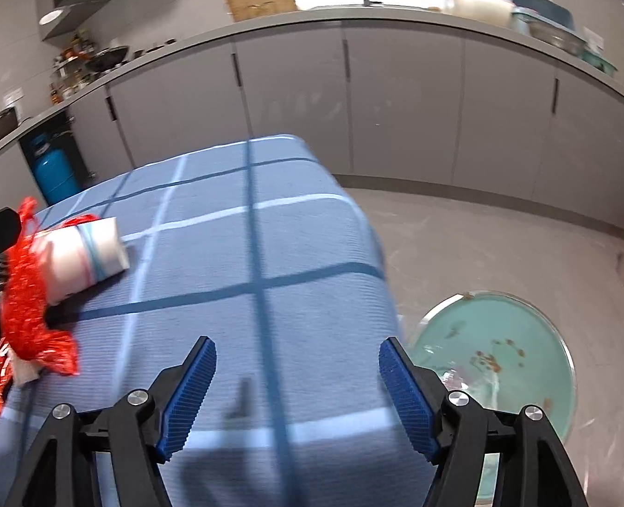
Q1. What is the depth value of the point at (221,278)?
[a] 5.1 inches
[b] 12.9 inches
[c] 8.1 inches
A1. [c] 8.1 inches

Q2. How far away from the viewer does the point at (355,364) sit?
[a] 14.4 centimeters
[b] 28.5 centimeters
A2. [a] 14.4 centimeters

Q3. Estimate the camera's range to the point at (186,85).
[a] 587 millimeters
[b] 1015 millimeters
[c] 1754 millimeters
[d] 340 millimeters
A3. [b] 1015 millimeters

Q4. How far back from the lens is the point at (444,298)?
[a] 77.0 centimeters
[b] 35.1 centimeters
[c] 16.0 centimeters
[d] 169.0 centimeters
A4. [a] 77.0 centimeters

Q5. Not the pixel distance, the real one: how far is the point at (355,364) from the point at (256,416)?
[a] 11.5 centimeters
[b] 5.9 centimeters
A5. [b] 5.9 centimeters

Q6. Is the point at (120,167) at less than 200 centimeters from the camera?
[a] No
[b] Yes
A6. [b] Yes

